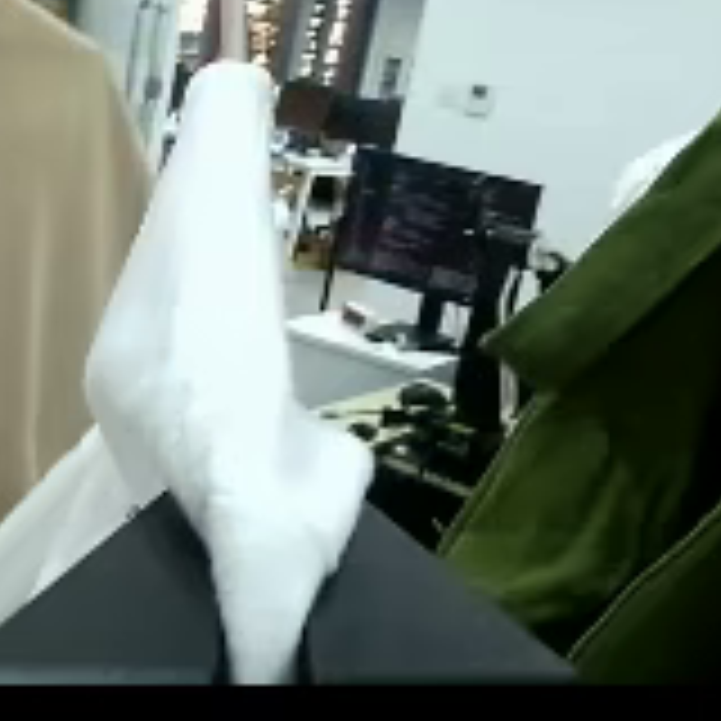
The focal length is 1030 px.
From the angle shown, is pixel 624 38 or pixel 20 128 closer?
pixel 20 128

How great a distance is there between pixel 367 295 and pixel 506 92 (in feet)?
4.183

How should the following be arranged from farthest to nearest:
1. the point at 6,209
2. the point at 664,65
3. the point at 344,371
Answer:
1. the point at 664,65
2. the point at 344,371
3. the point at 6,209

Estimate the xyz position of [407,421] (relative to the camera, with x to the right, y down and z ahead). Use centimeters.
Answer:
(9.2, 11.9, 204.5)

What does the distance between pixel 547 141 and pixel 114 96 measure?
379.7cm

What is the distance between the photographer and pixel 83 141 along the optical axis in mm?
704

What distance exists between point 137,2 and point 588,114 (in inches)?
91.96

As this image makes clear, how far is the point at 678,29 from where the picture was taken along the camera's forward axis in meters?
4.065

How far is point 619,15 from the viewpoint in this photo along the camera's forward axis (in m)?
4.184

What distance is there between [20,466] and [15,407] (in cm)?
3.9

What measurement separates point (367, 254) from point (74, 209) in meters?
2.679

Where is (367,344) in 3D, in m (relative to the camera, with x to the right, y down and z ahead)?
(0.018, -0.045, 2.996)

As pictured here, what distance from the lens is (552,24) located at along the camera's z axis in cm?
433.5

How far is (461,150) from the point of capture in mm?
4565

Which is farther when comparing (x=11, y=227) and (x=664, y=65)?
(x=664, y=65)

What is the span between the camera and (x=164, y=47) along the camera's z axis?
17.053 feet

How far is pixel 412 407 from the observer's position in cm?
210.8

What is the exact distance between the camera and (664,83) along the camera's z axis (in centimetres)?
409.6

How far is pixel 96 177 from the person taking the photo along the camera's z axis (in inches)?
28.18

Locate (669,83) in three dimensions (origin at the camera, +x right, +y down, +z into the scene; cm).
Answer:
(116.7, -105.7, 408.9)

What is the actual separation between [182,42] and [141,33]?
0.210m

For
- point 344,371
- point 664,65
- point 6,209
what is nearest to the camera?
point 6,209

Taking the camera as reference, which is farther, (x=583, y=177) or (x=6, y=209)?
(x=583, y=177)
